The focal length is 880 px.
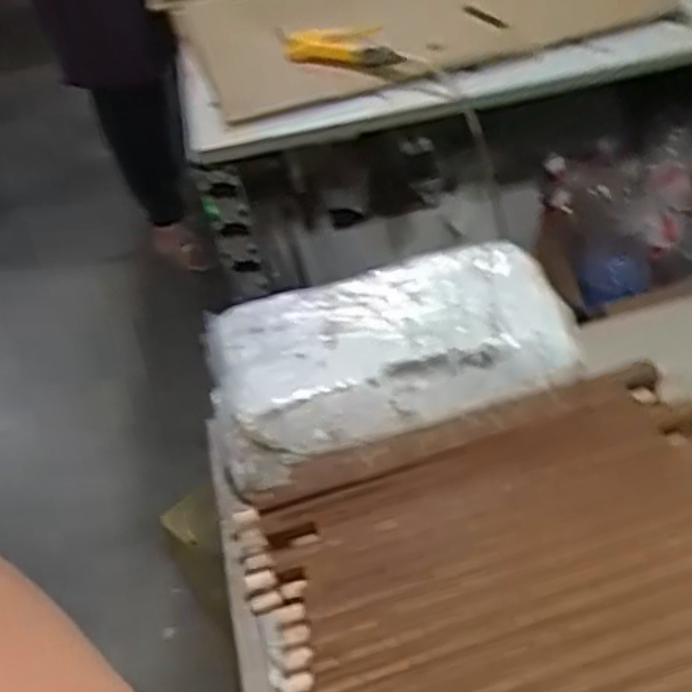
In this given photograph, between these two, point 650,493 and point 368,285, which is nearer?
point 650,493

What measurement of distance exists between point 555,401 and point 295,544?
0.648ft

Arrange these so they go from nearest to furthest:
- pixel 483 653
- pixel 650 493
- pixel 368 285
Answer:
pixel 483 653 < pixel 650 493 < pixel 368 285

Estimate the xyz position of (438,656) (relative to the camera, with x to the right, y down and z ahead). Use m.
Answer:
(0.050, 0.166, 0.444)

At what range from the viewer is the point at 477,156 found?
1559 mm

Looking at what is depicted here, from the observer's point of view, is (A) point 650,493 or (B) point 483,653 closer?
(B) point 483,653

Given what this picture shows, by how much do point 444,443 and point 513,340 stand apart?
0.266ft

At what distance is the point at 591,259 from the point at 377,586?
1.146m

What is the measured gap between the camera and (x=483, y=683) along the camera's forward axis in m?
0.432

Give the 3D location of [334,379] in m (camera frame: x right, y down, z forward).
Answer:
(-0.005, 0.025, 0.569)

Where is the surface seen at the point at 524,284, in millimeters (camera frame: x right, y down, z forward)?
(124, -39, 594)

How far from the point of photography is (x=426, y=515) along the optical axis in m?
0.524

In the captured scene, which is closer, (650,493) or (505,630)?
(505,630)

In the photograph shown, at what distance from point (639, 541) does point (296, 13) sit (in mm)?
1322

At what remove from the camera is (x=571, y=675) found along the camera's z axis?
427mm

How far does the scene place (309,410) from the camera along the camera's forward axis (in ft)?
1.863

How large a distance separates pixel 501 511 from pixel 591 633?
9.7 cm

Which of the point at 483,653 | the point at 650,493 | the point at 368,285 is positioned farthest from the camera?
the point at 368,285

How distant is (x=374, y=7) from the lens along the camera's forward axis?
1.554 m

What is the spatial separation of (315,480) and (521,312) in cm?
17.4

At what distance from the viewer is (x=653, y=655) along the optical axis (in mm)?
428

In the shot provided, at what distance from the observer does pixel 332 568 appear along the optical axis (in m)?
0.507

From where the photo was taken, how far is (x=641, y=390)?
1.908 feet
